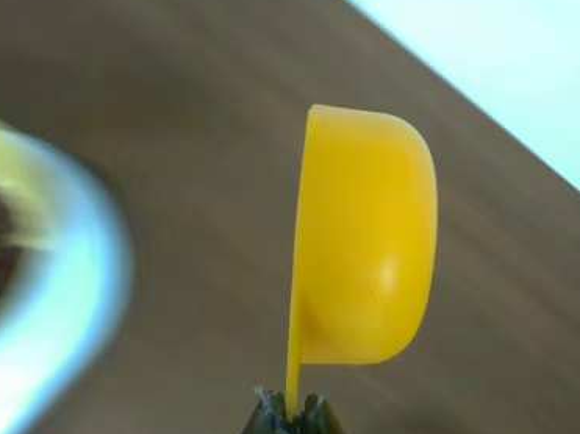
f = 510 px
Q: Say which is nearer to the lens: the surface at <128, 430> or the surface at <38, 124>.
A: The surface at <128, 430>.
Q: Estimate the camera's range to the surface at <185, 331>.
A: 0.296m.
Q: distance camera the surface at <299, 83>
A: 0.376m.
